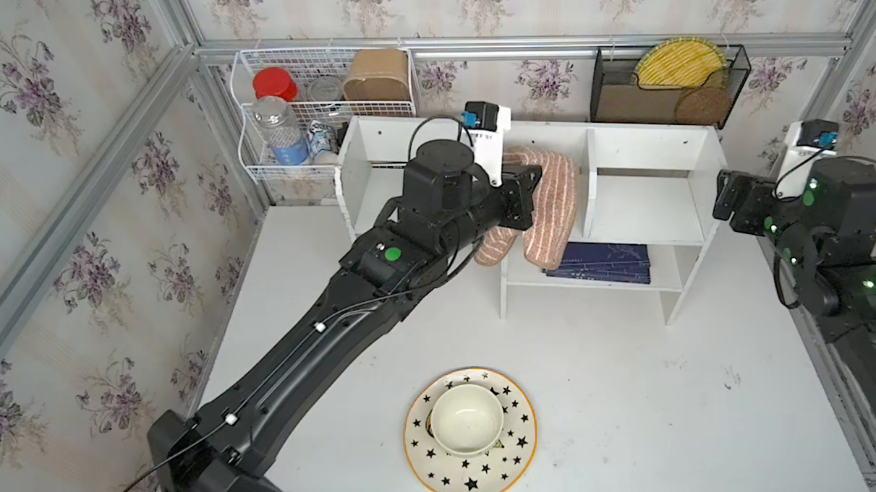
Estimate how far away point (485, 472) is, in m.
0.832
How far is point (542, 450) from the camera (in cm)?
86.8
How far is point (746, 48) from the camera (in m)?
0.951
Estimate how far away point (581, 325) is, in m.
1.010
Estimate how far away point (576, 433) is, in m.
0.891
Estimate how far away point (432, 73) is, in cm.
104.1
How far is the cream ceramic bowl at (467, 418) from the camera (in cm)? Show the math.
Edge pixels: (431, 418), (503, 418)
Real size ≈ 11.9 cm
Size in pixels = 503 - 431 = 72 px
Focal length ≈ 530 px
Distance = focal length * real size / size in pixels = 530 * 11.9 / 72 = 87.6 cm
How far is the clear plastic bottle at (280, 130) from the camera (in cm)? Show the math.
Edge pixels: (266, 95), (295, 164)
Real size ≈ 12.2 cm
Size in pixels = sqrt((295 - 266)^2 + (164 - 95)^2) = 75 px
Distance = focal length * real size / size in pixels = 530 * 12.2 / 75 = 86.2 cm
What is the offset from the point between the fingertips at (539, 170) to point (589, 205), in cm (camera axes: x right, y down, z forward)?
8.0, 3.7, 9.6
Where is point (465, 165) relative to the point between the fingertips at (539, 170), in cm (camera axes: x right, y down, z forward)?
-8.4, 2.2, -18.3
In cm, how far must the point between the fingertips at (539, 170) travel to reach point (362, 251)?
27.5
